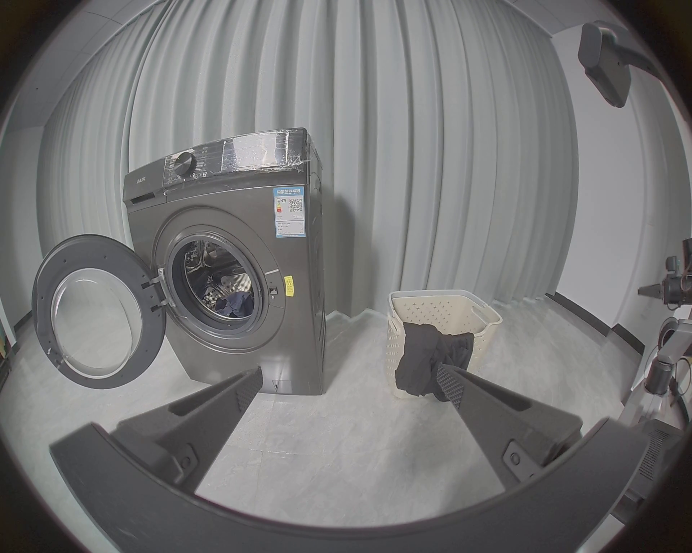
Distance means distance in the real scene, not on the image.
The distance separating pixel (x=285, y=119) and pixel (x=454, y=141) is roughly 899 mm.
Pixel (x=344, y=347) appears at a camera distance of 910 mm.
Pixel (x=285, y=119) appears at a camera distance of 717 mm.
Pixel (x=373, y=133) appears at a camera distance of 805 mm.
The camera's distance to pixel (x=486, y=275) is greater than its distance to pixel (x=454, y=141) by 355 mm.
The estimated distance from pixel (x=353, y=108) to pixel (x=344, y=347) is 1178 mm.
